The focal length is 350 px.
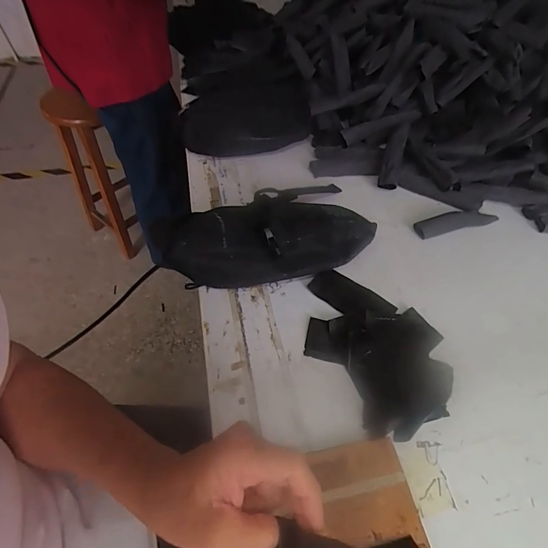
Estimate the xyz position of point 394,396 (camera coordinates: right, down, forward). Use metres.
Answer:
(0.136, 0.138, 0.394)

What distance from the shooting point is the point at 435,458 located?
37.0 cm

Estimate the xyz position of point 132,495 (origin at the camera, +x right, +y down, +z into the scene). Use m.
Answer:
(-0.090, 0.141, 0.223)

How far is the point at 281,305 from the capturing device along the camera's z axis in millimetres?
482

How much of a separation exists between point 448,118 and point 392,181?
186 mm

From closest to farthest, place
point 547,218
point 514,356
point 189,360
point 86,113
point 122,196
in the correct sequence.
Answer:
point 514,356, point 547,218, point 86,113, point 189,360, point 122,196

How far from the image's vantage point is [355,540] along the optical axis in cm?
31.7

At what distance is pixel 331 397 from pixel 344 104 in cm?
56.4

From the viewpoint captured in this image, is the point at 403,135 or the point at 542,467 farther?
the point at 403,135

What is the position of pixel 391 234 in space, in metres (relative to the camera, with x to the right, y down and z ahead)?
(0.190, -0.065, 0.567)

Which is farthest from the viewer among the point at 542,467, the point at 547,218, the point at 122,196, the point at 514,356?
the point at 122,196

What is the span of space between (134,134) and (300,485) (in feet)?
2.890

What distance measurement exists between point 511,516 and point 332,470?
0.581 feet

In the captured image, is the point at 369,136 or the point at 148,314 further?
the point at 148,314

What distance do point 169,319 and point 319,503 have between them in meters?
1.215

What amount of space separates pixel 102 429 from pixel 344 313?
304 millimetres

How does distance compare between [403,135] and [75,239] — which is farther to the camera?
[75,239]

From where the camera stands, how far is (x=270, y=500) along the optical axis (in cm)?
22.6

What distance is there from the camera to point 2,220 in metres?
1.759

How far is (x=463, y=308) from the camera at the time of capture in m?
0.481

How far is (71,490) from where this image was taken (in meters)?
0.295

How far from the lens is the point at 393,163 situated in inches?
24.52

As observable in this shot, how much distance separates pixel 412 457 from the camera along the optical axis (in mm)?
367
